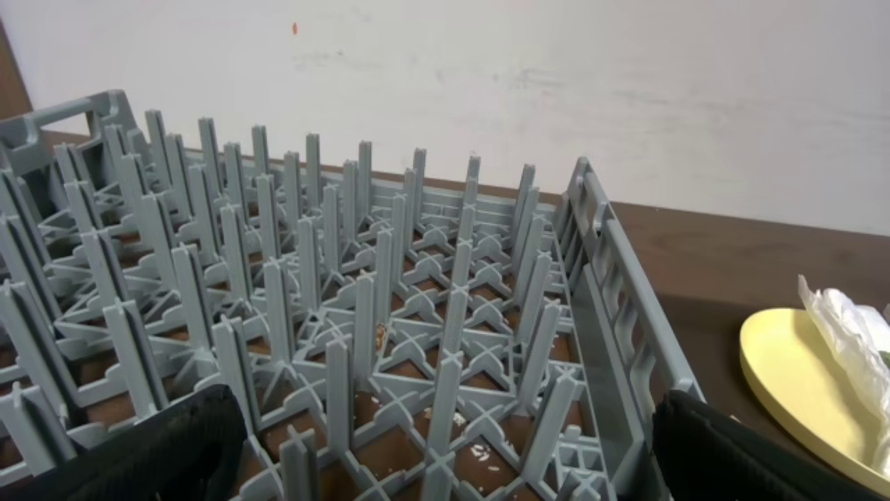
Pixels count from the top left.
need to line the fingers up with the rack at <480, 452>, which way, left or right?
right

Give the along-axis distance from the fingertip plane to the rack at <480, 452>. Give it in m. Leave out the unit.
0.115

